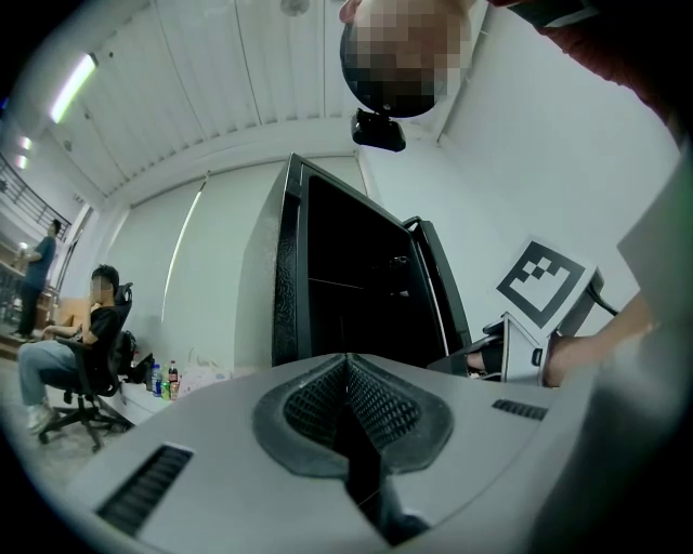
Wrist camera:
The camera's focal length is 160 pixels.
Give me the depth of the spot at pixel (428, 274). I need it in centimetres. 38.2 cm.
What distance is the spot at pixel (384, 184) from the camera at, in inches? 49.8 in.
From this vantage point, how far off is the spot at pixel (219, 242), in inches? 45.2 in.
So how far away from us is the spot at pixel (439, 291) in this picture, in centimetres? 35.6 cm.
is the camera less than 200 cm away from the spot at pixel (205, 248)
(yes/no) Yes.
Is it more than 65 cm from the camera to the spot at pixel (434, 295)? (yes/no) No.
